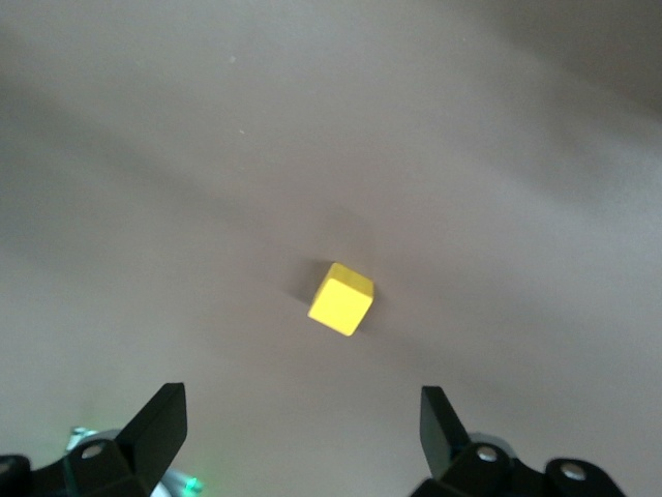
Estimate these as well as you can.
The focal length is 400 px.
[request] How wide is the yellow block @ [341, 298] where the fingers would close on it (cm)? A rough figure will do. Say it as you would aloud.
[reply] Five centimetres
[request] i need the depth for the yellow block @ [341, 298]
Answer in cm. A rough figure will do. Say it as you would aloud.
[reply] Forty centimetres
